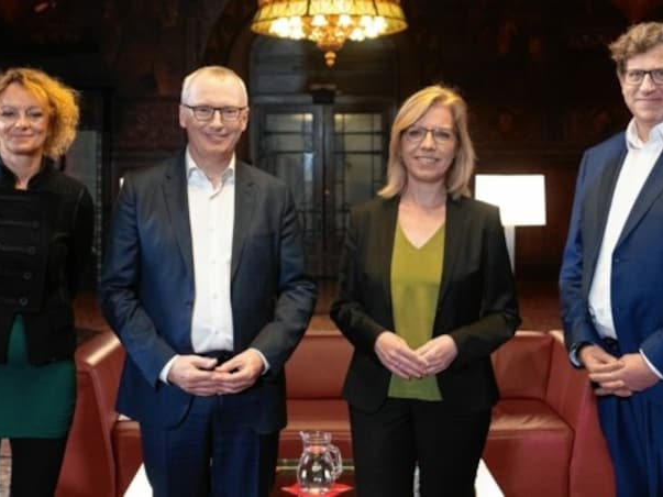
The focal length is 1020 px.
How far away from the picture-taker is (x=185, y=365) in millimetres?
2757

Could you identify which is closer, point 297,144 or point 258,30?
point 258,30

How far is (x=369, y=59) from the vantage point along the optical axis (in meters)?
14.7

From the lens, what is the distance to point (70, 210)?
10.4 ft

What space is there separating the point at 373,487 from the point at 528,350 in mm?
2352

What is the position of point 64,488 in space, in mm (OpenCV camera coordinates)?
(-1106, 995, 4225)

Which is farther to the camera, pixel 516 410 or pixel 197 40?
pixel 197 40

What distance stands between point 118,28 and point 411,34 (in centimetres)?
407

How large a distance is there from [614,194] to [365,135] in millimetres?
12131

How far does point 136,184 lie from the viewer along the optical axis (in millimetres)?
2949

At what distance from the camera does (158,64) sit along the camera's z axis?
14.1m

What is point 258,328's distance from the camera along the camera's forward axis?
2.89 metres

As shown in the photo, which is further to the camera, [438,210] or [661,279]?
[438,210]

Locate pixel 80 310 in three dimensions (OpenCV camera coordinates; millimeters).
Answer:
(-2856, 708, 11624)

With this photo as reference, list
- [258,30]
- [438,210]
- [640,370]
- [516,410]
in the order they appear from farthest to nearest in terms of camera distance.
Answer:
[258,30]
[516,410]
[438,210]
[640,370]

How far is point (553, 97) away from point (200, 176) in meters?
11.9

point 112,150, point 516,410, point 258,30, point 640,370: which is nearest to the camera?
point 640,370

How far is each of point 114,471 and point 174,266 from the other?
1.79m

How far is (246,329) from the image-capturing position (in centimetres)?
285

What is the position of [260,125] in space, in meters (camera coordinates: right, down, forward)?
(-1.04, -1.78, 14.78)

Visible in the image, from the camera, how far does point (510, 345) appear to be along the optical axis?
5.15 meters

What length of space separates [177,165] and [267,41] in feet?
39.8

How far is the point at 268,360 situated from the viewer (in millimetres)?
2823
